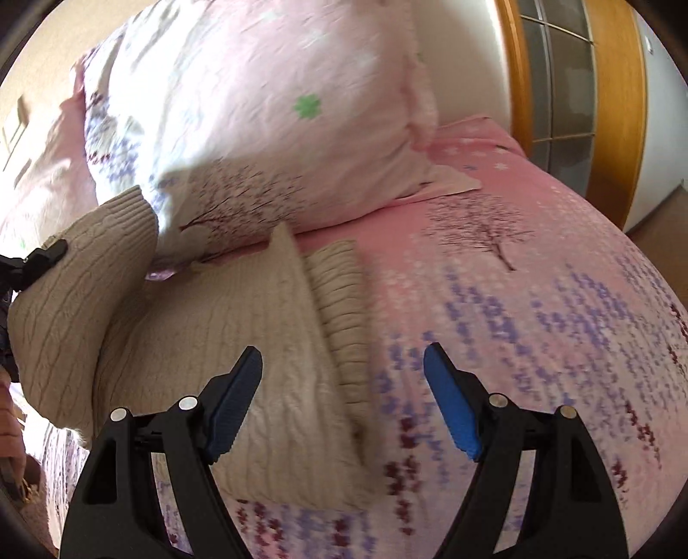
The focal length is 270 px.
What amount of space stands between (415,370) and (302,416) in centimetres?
7.3

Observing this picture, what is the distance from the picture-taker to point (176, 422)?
0.058 m

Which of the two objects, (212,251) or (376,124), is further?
(212,251)

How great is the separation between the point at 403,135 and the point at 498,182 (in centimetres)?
12.7

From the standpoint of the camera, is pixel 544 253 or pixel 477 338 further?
pixel 544 253

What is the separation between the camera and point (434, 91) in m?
0.317

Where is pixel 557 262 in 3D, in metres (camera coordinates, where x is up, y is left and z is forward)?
(0.014, -0.178, 0.168)

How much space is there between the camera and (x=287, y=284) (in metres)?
0.210

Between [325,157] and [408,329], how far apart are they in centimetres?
15.6

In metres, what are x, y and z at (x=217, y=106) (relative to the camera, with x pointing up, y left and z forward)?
(0.151, 0.111, 0.177)

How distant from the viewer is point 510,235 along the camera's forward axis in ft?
0.663

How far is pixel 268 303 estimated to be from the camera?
0.205 m

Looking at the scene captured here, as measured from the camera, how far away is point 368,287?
207 mm

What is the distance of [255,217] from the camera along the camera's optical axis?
240 mm

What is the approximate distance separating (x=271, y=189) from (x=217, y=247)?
0.099 m

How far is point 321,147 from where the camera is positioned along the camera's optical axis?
0.207m

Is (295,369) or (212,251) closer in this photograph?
(295,369)
